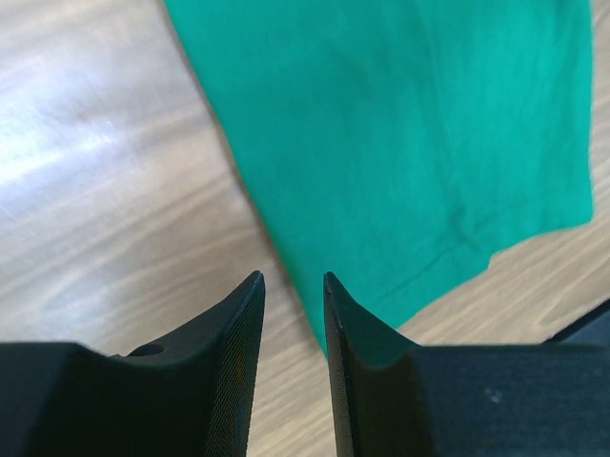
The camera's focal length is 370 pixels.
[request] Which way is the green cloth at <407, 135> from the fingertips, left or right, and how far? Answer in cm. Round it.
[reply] 6 cm right.
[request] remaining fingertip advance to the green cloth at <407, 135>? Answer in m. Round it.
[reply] 0.08 m.
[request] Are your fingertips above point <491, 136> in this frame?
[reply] No.
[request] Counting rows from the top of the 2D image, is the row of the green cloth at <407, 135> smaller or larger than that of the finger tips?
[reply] Smaller.
